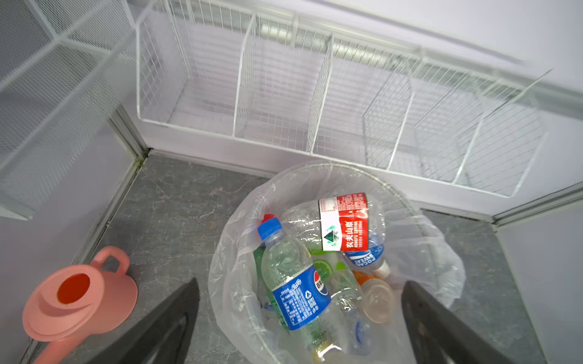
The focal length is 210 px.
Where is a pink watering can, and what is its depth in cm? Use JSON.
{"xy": [82, 302], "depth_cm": 31.0}
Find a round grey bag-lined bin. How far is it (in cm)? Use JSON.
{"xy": [422, 259], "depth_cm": 28.3}
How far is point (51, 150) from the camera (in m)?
0.22
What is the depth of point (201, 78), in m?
0.40
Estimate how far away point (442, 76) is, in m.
0.34
